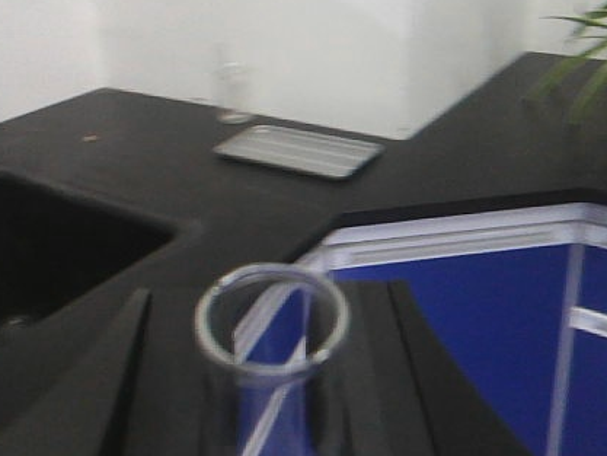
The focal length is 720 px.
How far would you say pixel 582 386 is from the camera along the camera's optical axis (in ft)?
3.913

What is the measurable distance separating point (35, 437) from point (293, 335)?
4.0cm

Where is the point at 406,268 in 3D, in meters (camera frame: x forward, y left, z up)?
(1.047, -0.147, -0.057)

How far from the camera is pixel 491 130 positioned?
1222 mm

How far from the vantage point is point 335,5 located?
114.0cm

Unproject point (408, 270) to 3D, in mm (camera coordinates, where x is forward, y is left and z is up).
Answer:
(1051, -150, -60)

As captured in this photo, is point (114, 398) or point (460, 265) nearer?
point (114, 398)

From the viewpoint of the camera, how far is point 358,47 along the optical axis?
3.780 ft

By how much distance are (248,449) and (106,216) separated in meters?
0.938

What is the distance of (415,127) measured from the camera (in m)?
1.211

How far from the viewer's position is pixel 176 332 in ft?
0.347

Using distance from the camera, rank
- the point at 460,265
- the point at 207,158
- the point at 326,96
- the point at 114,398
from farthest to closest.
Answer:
the point at 326,96 → the point at 207,158 → the point at 460,265 → the point at 114,398

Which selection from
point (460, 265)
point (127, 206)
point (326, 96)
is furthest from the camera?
point (326, 96)

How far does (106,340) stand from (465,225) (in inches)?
37.76

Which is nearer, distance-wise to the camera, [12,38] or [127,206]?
[127,206]

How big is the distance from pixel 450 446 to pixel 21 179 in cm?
110.2

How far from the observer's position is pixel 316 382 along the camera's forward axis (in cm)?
9.7

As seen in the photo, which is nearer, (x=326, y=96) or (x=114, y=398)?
(x=114, y=398)

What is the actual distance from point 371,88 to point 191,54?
39.1 cm

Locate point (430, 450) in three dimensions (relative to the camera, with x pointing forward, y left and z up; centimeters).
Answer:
(8.3, -1.4, -2.4)

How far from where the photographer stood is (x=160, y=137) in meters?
1.232

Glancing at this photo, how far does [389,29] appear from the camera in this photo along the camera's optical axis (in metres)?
1.110

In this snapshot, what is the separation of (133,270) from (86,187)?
0.280 metres
